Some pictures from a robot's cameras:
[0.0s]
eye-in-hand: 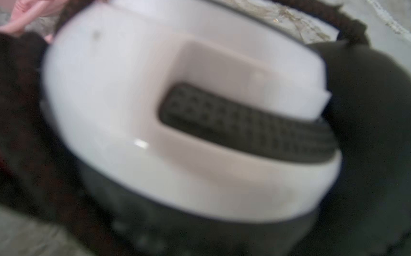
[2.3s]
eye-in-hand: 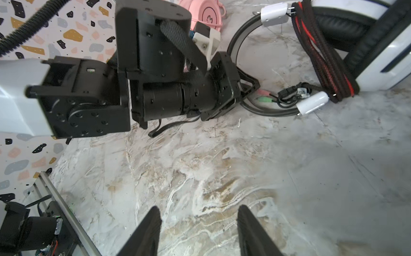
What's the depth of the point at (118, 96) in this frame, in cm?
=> 17.5 cm
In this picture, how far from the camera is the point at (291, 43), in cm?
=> 31.5 cm
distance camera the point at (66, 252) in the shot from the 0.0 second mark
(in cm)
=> 11.9 cm
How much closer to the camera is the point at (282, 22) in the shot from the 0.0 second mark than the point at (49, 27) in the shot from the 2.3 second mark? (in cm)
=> 37.5 cm
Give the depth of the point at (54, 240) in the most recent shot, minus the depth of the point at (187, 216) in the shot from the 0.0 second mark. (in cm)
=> 32.3 cm
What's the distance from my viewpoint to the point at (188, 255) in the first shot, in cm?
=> 4.8 cm
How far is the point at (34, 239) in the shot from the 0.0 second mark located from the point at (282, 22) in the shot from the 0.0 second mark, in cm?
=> 28.3 cm
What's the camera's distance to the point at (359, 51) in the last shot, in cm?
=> 17.0 cm
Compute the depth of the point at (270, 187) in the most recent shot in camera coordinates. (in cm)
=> 23.3 cm
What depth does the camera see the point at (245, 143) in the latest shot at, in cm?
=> 27.6 cm
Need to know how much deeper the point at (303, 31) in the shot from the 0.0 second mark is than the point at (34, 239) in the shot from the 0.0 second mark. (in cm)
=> 4.7 cm
